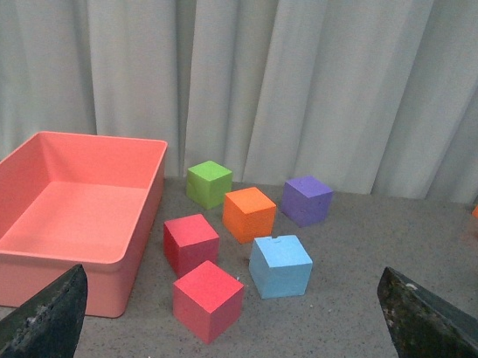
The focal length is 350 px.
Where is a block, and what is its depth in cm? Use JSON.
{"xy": [209, 294], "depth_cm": 39.0}
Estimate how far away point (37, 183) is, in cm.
63.7
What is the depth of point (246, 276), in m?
0.500
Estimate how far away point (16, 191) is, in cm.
57.2
